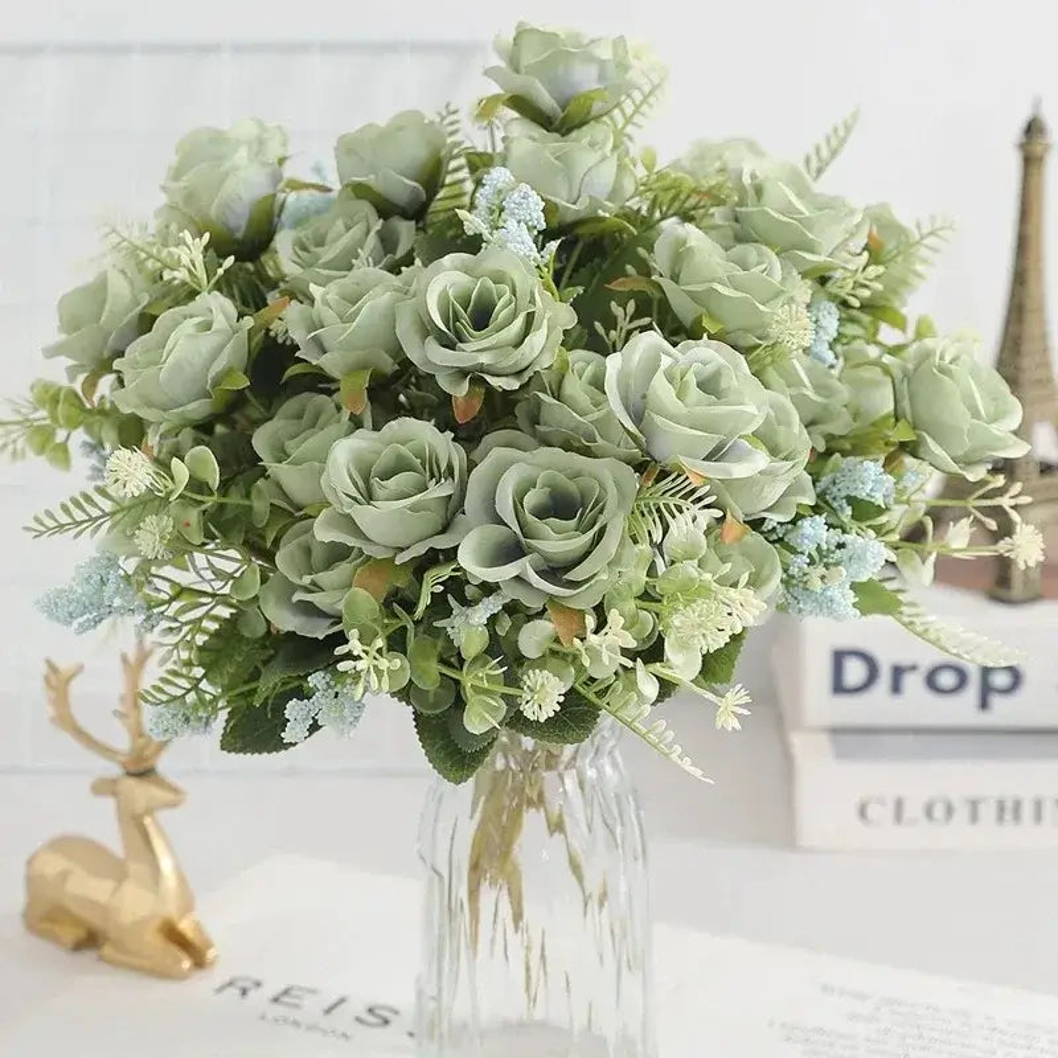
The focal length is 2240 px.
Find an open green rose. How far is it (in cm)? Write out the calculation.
Location: (546, 524)
Edges: (463, 538), (631, 508)
Size in the image = √((631 - 463)² + (538 - 508)²) = 171 px
Real size ≈ 4.5 cm
Distance = focal length × real size / size in the image = 2240 × 4.5 / 171 = 58.9 cm
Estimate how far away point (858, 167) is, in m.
1.132
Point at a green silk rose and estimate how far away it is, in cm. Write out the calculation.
Location: (482, 320)
Edges: (397, 322), (575, 320)
Size in the image = √((575 - 397)² + (322 - 320)²) = 178 px
Real size ≈ 4.7 cm
Distance = focal length × real size / size in the image = 2240 × 4.7 / 178 = 59.1 cm
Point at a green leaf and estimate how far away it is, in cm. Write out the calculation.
Location: (560, 722)
Edges: (512, 730), (598, 716)
Size in the image = √((598 - 512)² + (730 - 716)²) = 87 px
Real size ≈ 2.5 cm
Distance = focal length × real size / size in the image = 2240 × 2.5 / 87 = 64.4 cm
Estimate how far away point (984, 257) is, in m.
1.143
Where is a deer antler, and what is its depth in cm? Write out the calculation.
Location: (134, 713)
Edges: (136, 640), (140, 770)
Size in the image = √((140 - 136)² + (770 - 640)²) = 130 px
Real size ≈ 5.0 cm
Distance = focal length × real size / size in the image = 2240 × 5.0 / 130 = 86.2 cm
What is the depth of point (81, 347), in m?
0.659
